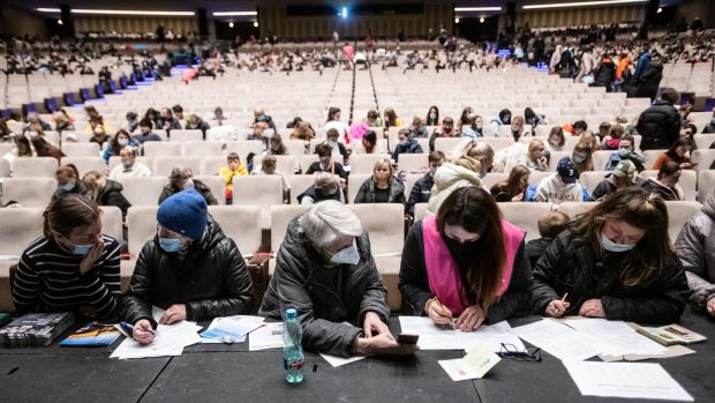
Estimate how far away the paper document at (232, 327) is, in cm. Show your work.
Endpoints: (201, 332), (260, 327)
Real size ≈ 24.9 cm
Size in pixels = √((260 − 201)² + (332 − 327)²) = 59 px
Focal length ≈ 450 px
Depth = focal length × real size ÷ size in pixels = 450 × 24.9 ÷ 59 = 189.9 cm
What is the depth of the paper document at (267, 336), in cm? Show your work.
Endpoints: (247, 336), (283, 337)
Real size ≈ 14.1 cm
Size in pixels = √((283 − 247)² + (337 − 336)²) = 36 px
Depth = focal length × real size ÷ size in pixels = 450 × 14.1 ÷ 36 = 176.2 cm
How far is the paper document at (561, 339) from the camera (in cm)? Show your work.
Endpoints: (513, 328), (599, 353)
Real size ≈ 35.3 cm
Size in pixels = √((599 − 513)² + (353 − 328)²) = 90 px
Depth = focal length × real size ÷ size in pixels = 450 × 35.3 ÷ 90 = 176.5 cm
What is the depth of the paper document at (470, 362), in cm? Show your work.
Endpoints: (447, 374), (497, 354)
Real size ≈ 19.2 cm
Size in pixels = √((497 − 447)² + (374 − 354)²) = 54 px
Depth = focal length × real size ÷ size in pixels = 450 × 19.2 ÷ 54 = 160.0 cm
